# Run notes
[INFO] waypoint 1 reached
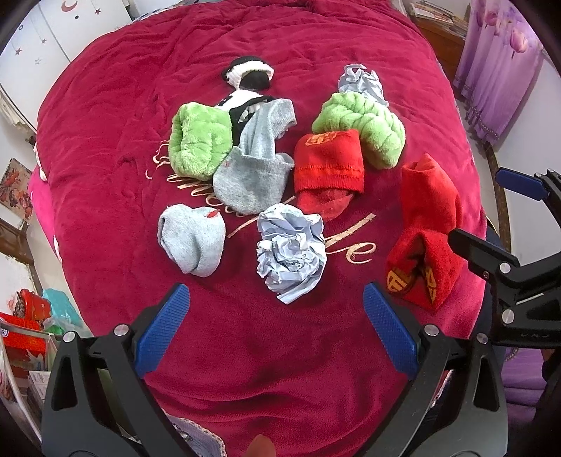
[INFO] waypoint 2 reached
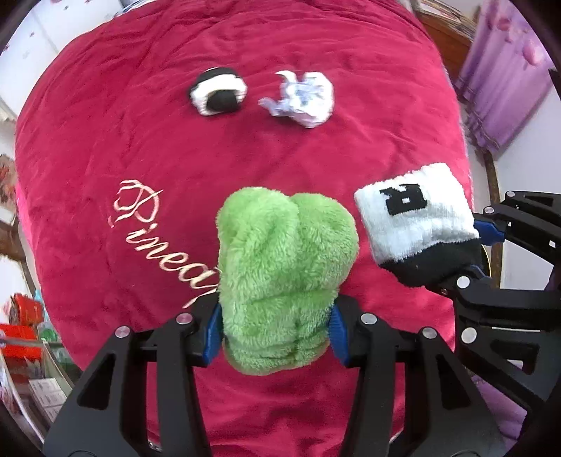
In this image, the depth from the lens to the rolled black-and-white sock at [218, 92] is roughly 23.7 cm.
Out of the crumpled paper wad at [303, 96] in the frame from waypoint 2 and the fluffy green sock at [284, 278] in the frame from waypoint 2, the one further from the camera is the crumpled paper wad.
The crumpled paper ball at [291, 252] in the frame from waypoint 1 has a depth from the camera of 14.5 cm.
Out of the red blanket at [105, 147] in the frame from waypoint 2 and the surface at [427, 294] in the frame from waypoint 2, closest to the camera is the surface at [427, 294] in the frame from waypoint 2.
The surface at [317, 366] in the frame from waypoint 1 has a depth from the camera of 13.7 cm.
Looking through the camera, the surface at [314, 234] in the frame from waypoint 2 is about 7.9 cm away.
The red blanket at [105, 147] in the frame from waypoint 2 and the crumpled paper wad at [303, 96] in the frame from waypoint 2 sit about 33.5 cm from each other.
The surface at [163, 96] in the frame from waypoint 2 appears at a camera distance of 27.9 cm.
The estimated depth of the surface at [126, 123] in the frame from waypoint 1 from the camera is 32.8 cm.
